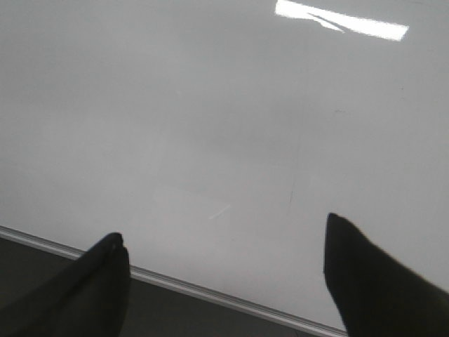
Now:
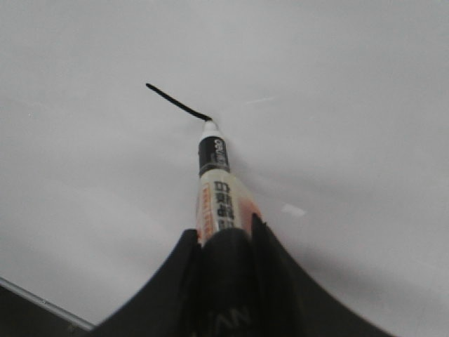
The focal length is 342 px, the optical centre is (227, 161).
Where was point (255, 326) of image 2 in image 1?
on the gripper
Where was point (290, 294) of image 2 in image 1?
on the gripper
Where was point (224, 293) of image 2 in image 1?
on the gripper
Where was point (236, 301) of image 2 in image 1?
on the gripper
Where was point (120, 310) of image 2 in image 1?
on the gripper
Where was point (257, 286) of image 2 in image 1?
on the gripper
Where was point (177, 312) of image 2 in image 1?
on the gripper
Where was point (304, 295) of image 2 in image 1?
on the gripper
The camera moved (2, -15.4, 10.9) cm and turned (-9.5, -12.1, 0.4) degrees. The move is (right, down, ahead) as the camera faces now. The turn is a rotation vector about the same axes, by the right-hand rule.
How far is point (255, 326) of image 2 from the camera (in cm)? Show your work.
Same point in image 1: it moves with the camera, so can't triangulate
Estimated depth ≈ 6.3 cm
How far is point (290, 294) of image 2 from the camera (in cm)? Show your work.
Same point in image 1: it moves with the camera, so can't triangulate
Estimated depth ≈ 7.7 cm
